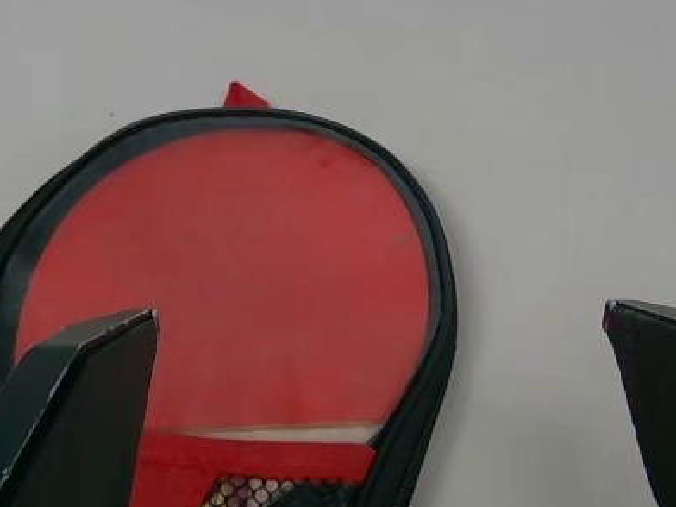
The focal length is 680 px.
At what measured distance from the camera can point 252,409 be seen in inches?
8.01

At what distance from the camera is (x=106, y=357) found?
3.12 inches

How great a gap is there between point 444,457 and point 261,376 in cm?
6.0

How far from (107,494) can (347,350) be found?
138mm

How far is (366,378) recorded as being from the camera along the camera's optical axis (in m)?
0.21

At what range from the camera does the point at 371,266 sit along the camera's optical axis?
23.0cm

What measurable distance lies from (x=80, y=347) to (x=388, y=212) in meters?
0.17

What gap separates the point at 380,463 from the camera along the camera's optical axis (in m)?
0.19

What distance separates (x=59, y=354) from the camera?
7.4cm

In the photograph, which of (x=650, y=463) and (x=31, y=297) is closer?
(x=650, y=463)

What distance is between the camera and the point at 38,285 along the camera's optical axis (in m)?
0.20

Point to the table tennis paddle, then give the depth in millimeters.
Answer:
[256, 295], 225 millimeters

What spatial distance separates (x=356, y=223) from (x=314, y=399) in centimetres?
6.6

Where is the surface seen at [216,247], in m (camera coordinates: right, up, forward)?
(-0.042, 0.002, 0.235)

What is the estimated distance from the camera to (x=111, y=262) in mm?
216

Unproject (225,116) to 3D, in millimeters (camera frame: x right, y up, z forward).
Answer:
(-45, 54, 267)
